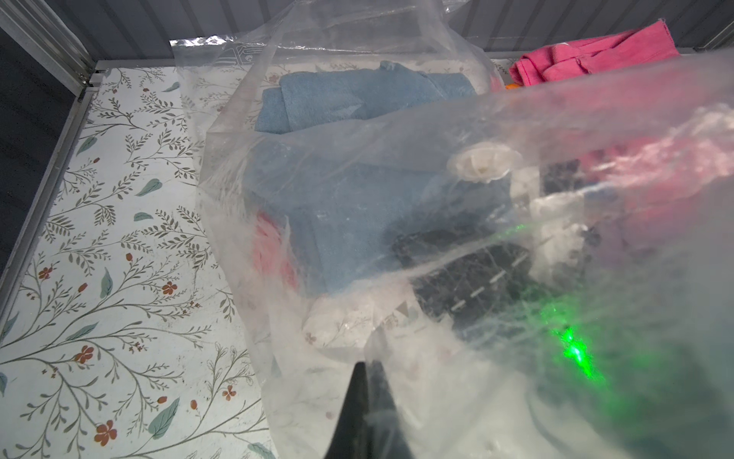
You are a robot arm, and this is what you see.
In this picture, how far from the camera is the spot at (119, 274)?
About 28.8 cm.
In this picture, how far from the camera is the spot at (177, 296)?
About 28.3 cm.
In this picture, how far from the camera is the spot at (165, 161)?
About 34.5 cm.
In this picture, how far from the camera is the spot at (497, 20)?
About 44.4 cm.
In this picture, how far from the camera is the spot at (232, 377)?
About 25.7 cm.
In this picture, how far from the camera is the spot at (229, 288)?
About 28.8 cm.
